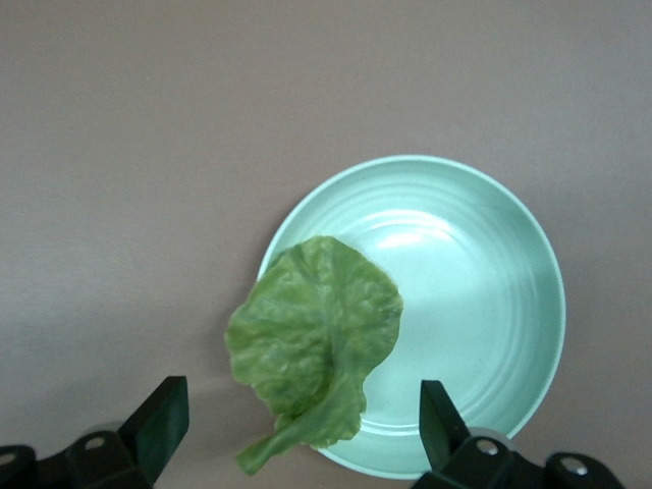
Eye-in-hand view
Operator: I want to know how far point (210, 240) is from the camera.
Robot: About 25 centimeters
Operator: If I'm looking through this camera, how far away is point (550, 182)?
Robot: About 28 centimeters
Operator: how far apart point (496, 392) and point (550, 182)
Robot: About 15 centimeters
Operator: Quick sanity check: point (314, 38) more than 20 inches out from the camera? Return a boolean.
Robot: False
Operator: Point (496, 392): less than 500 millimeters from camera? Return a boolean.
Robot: True
